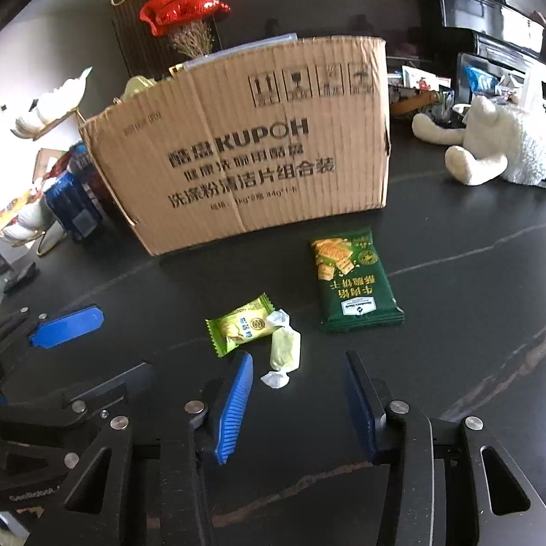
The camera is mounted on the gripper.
- the dark green snack packet located at <356, 296> camera distance: 16 cm.
- width (the dark green snack packet located at <356, 296>): 5 cm.
